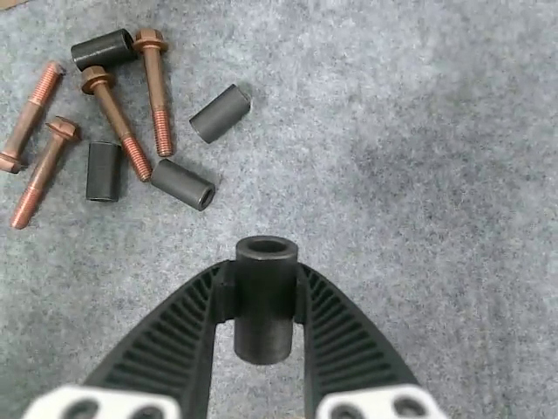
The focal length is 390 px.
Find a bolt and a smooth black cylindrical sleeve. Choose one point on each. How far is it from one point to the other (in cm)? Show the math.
Bolt: pixel (98, 80), depth: about 23.7 cm
Smooth black cylindrical sleeve: pixel (229, 106), depth: about 22.4 cm
Offset across the image: about 8.2 cm
Depth offset = 23.7 - 22.4 = 1.3 cm
Distance = sqrt(offset across the image^2 + depth offset^2) = sqrt(8.2^2 + 1.3^2) = 8.3 cm
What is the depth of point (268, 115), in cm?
23.5
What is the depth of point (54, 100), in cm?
25.2
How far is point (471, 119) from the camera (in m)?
0.22
